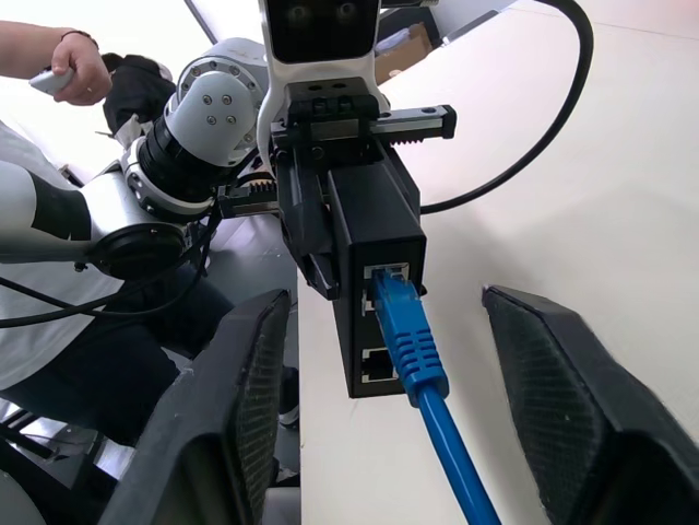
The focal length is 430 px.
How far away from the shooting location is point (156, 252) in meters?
0.30

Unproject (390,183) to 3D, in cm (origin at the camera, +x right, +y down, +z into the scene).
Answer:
(1.5, -2.5, 13.7)

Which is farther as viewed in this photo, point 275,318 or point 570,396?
point 275,318

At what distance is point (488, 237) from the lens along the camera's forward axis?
0.31 meters

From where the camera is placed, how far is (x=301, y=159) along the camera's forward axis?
153 millimetres

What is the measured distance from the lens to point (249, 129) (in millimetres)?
252

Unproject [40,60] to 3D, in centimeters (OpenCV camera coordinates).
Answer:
(-46.3, -30.8, 65.1)

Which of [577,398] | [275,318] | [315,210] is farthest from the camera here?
[315,210]

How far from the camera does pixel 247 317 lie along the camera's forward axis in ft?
0.27

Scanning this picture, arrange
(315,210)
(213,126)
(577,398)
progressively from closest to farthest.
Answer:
(577,398), (315,210), (213,126)

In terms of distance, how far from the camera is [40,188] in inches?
10.27

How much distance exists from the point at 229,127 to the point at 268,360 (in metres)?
0.20

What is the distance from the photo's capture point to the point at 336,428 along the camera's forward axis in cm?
25.1

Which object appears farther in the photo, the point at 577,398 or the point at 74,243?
the point at 74,243

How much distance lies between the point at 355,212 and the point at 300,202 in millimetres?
21

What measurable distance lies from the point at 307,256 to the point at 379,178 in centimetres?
3.6

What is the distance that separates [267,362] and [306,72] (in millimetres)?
127

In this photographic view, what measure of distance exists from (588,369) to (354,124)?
0.397 ft

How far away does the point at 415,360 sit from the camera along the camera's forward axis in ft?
0.31

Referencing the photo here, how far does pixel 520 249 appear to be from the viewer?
0.28 m

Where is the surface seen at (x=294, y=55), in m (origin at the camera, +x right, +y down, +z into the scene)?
(-0.018, -0.076, 0.157)

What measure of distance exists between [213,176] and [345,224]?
0.19 metres
